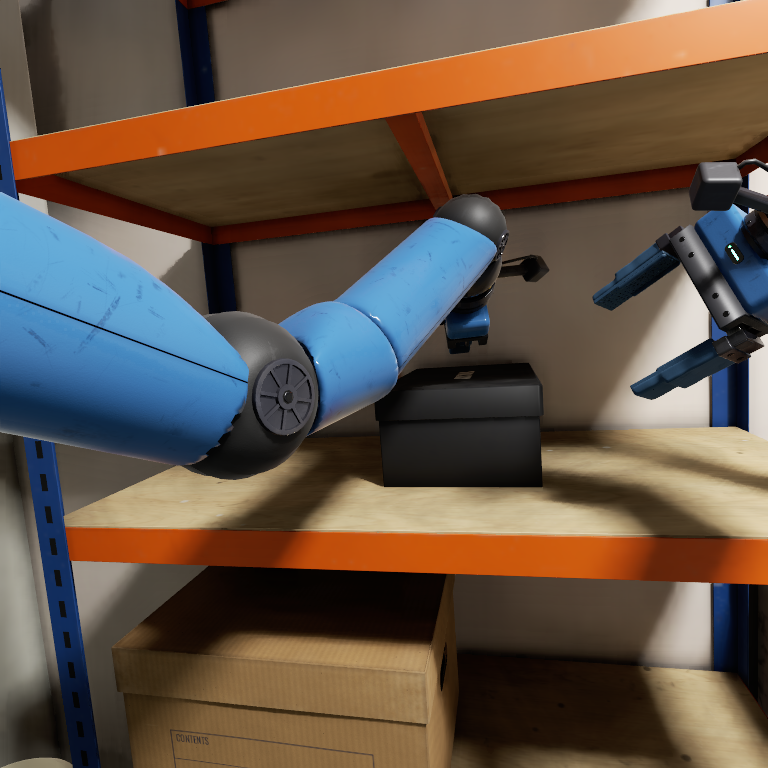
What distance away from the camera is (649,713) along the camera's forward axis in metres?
0.789

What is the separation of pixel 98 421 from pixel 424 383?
50.0 cm

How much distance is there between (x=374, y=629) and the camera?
24.38 inches

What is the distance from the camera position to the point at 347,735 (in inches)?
22.39

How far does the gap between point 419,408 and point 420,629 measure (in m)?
0.266

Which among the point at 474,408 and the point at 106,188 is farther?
the point at 106,188

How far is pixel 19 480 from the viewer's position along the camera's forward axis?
3.808 ft

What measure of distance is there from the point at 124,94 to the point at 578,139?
34.15 inches

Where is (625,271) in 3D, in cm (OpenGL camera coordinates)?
(22.4, 10.4, -47.2)

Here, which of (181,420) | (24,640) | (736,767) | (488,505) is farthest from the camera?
(24,640)

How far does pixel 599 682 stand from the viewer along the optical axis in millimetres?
864

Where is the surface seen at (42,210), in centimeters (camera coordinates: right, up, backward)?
(-61.8, 31.4, -92.2)

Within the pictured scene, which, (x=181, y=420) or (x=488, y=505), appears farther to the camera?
(x=488, y=505)

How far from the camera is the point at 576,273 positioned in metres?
0.853

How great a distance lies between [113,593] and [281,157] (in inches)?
40.40

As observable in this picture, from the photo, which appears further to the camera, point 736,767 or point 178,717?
point 736,767

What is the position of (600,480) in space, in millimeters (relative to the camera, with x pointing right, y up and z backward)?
(256, -114, -603)

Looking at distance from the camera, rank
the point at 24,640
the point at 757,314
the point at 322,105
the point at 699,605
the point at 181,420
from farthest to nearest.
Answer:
the point at 24,640 > the point at 699,605 > the point at 322,105 > the point at 757,314 > the point at 181,420

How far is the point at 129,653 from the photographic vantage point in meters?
0.618

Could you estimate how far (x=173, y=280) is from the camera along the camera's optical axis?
1017 millimetres

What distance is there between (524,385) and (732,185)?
290 millimetres

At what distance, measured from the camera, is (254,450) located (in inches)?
10.51

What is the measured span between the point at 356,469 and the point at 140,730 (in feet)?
1.367
